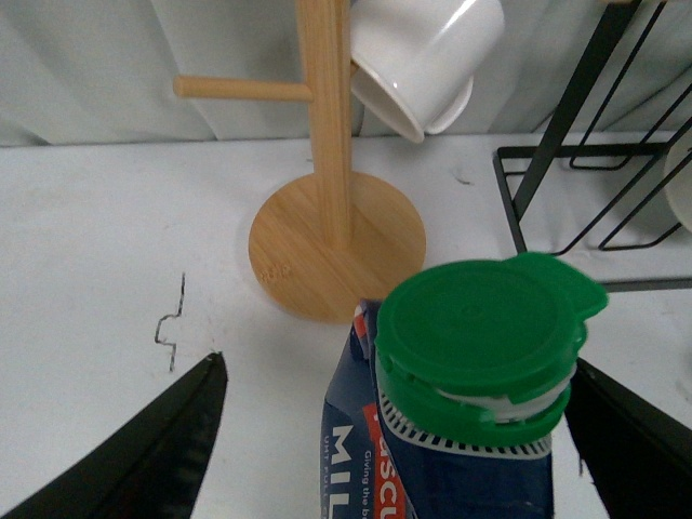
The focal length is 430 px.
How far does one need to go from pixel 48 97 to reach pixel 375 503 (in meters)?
0.349

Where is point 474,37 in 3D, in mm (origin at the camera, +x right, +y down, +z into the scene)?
(59, -105, 196)

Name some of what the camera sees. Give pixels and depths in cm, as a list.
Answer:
- green cap (477, 334): 6.2 cm

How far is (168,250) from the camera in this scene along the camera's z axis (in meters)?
0.323

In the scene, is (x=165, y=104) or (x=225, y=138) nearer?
(x=165, y=104)

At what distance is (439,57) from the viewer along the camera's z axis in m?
0.194

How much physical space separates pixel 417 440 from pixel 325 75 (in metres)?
0.163

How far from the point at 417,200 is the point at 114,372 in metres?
0.246

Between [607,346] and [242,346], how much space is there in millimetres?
240

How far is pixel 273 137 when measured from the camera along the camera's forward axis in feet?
1.224

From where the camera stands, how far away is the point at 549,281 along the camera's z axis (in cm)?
6.7

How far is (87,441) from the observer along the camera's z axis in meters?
0.257

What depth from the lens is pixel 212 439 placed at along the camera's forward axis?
0.092 metres

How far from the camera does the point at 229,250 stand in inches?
12.69

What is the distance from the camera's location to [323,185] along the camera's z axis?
24.3cm

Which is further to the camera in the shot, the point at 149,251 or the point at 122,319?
the point at 149,251

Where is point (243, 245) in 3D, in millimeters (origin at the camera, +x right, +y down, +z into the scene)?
(-77, -15, 324)

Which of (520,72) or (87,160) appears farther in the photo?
(87,160)
